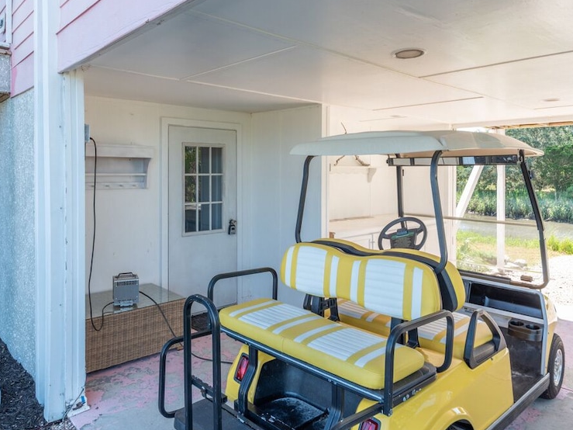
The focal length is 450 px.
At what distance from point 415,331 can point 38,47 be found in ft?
9.31

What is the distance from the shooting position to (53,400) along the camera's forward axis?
2731 millimetres

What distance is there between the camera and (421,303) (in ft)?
7.03

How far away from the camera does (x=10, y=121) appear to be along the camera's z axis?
136 inches

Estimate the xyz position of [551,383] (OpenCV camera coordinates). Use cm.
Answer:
(180, 115, 324)

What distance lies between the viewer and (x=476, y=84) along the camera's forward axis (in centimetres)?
357

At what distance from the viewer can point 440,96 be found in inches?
161

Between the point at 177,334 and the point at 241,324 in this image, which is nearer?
the point at 241,324

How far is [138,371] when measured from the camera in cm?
350

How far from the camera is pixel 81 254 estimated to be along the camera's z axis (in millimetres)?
2803

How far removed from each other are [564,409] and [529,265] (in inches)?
168

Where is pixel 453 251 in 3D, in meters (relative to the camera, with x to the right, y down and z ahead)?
(2.47, 0.55, 6.93)

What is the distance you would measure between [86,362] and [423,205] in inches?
207

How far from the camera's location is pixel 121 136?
410 centimetres

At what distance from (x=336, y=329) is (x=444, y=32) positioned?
1538 millimetres

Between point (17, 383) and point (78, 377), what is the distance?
26.7 inches

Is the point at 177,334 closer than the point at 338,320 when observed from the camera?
No

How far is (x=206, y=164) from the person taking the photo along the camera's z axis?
4.85 metres

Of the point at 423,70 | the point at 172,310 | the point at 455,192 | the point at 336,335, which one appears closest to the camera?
the point at 336,335

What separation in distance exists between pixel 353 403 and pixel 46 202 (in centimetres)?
210

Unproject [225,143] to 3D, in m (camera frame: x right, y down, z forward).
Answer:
(-0.68, -0.78, 4.95)

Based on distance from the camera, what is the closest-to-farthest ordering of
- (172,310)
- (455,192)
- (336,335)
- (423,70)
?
(336,335) < (423,70) < (172,310) < (455,192)

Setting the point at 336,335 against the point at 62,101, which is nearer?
the point at 336,335
